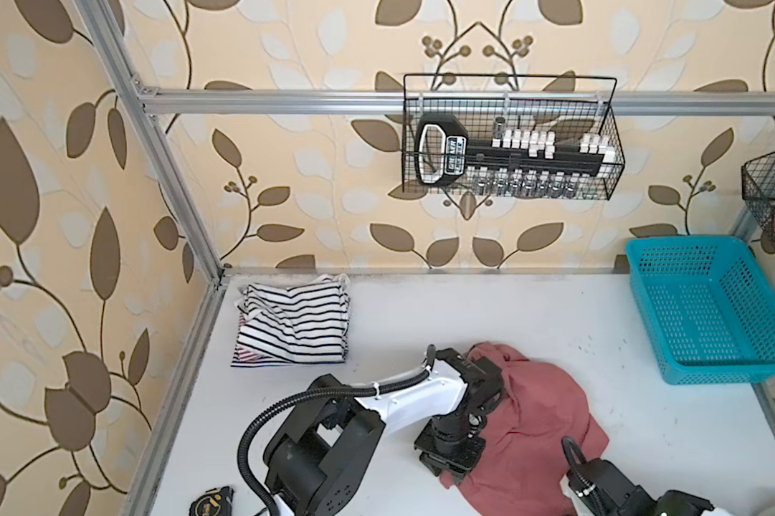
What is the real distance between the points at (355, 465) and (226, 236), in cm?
84.3
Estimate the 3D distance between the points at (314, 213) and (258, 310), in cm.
25.1
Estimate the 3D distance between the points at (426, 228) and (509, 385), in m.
0.431
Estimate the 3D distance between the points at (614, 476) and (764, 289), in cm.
64.5
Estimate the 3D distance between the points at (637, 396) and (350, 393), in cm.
69.1
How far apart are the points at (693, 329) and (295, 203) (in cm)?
89.0
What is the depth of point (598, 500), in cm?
66.1
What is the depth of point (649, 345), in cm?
110.8
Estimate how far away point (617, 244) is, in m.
1.194
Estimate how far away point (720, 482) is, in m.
0.902
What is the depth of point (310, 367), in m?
1.055
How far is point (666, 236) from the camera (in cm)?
119.6
